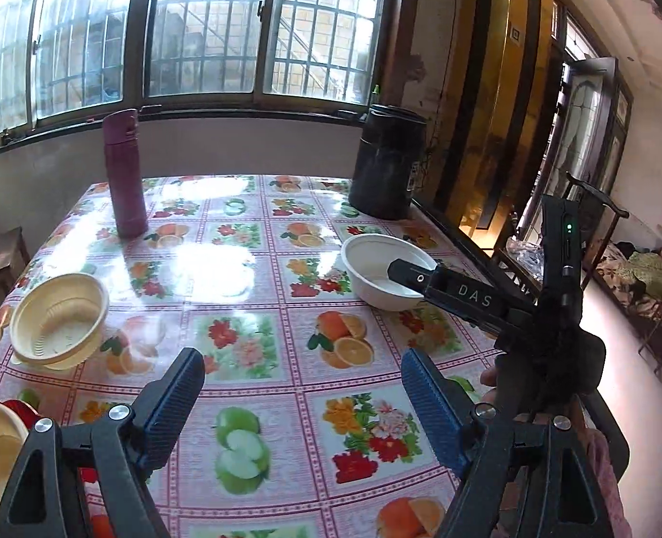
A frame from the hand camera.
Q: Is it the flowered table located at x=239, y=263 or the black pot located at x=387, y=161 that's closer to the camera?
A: flowered table
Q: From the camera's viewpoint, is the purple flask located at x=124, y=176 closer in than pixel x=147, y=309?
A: No.
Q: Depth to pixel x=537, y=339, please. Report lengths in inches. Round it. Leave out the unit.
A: 5
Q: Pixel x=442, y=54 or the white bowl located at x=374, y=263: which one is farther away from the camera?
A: pixel x=442, y=54
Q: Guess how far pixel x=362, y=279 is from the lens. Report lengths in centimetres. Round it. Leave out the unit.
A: 36
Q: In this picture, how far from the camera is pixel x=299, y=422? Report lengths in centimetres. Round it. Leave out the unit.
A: 25
